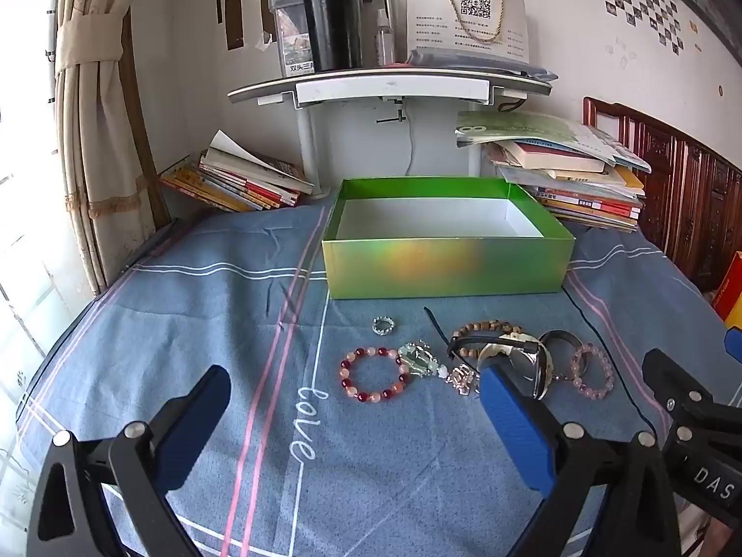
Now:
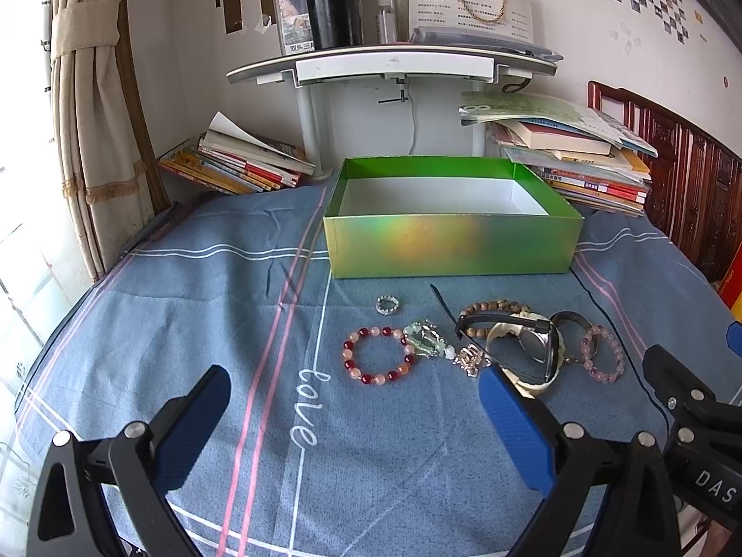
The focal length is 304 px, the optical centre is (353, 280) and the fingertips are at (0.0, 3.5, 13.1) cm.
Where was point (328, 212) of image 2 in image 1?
[326, 233]
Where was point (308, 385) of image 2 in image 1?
[307, 402]
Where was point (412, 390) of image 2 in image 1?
[406, 407]
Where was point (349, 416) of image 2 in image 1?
[346, 432]
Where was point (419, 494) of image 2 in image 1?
[412, 506]
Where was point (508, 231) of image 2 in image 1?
[500, 253]
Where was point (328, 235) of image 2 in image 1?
[326, 257]
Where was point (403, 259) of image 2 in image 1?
[399, 281]
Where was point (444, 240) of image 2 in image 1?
[438, 263]
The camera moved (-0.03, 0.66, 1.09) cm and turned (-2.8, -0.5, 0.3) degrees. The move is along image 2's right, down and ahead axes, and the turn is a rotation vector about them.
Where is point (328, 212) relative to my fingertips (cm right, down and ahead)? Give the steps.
Match in image 1: (326, 233)
Lens distortion: small
Without the rotation = (326, 233) rotated by (2.8, 0.5, -0.3) degrees = (328, 218)
Shift in y = 218 - 212 = 6 px, too small to triangulate
Depth ~ 29.7 cm
Right of the camera ~ -2.5 cm
Down from the camera ~ -6.8 cm
Offset = (right, down, depth) - fingertips = (-2.5, -6.8, 29.7) - (0.0, 3.5, 13.1) = (-2.5, -10.3, 16.6) cm
Between the fingers? no
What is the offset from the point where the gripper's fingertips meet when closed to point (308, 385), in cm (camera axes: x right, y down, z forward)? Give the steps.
Match in image 1: (307, 402)
Lens distortion: small
Without the rotation = (307, 402) rotated by (2.8, 0.5, -0.3) degrees = (311, 385)
Shift in x = 311 - 308 = 3 px, too small to triangulate
Depth ~ 22.2 cm
Right of the camera ~ -3.4 cm
Down from the camera ~ 8.1 cm
Offset = (right, down, depth) - fingertips = (-3.4, 8.1, 22.2) - (0.0, 3.5, 13.1) = (-3.4, 4.6, 9.1) cm
Between the fingers? no
